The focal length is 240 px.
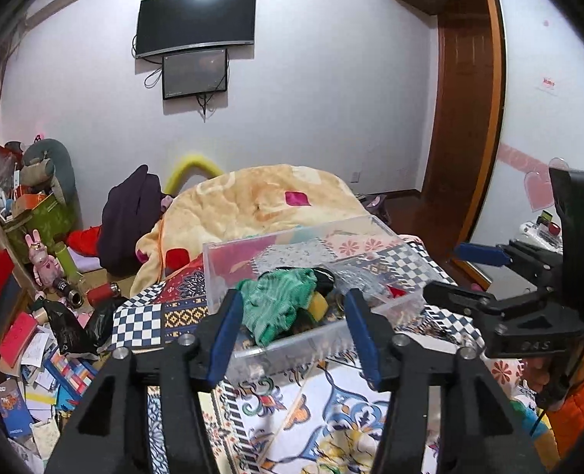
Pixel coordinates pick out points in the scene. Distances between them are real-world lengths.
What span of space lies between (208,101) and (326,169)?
40.94 inches

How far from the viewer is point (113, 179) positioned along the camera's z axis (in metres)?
1.23

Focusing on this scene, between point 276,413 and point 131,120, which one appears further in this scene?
point 131,120

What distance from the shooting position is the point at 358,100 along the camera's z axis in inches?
62.12

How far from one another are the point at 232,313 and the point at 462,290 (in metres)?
0.14

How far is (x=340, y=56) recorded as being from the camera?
1.33 metres

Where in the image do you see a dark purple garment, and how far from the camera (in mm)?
(129, 213), 681 mm

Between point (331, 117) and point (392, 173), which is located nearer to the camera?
point (331, 117)

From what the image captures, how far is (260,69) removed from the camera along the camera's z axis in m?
1.24

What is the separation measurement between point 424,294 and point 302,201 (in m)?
0.69

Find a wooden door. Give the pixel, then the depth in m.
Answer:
(464, 140), 1.538 m

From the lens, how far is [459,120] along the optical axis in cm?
152.4

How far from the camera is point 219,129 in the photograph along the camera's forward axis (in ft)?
4.48

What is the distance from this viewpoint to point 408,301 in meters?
0.22

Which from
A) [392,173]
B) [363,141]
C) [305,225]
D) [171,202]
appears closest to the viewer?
[305,225]

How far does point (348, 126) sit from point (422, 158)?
40.39 inches

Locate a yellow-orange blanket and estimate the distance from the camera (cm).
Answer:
[264, 206], 77.5 cm

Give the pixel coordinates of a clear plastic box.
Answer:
(225, 252)

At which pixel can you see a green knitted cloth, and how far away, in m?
[279, 302], 0.203 m

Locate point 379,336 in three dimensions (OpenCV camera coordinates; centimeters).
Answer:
(3.3, 3.8, 8.1)

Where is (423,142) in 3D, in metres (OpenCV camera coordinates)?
(1.356, -0.971, 2.024)

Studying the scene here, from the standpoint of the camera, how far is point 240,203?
0.79 m
